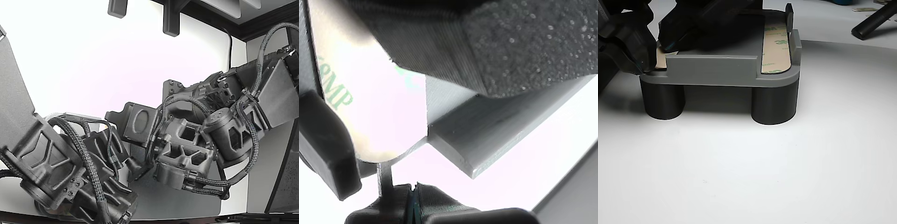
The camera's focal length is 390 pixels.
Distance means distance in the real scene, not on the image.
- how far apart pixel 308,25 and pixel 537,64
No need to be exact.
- 0.04 meters
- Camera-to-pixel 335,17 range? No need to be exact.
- 0.07 meters
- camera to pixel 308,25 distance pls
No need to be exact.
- 0.07 meters
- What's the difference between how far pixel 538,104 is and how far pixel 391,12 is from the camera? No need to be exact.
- 0.08 meters
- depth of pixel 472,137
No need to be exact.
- 0.12 meters
